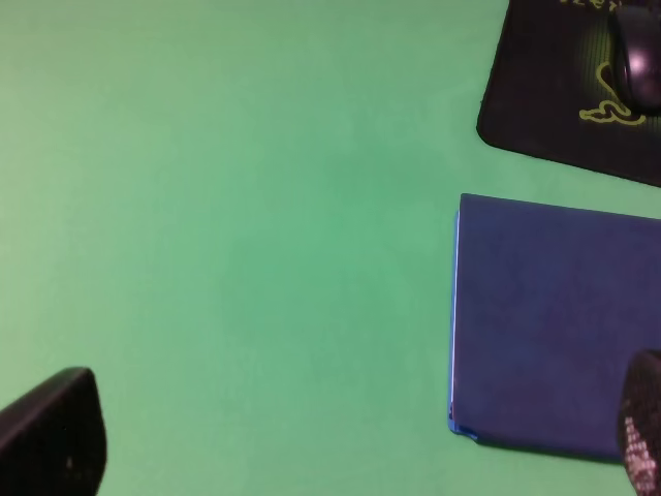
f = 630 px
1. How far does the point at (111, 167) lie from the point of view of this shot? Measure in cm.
Approx. 44.4cm.
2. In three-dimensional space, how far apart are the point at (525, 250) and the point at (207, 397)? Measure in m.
Approx. 0.216m.
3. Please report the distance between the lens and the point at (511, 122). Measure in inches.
Approx. 18.7in.
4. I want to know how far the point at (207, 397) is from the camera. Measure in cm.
Approx. 35.9cm.
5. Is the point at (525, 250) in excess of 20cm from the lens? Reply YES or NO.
YES.
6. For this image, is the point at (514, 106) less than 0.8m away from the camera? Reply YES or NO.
YES.
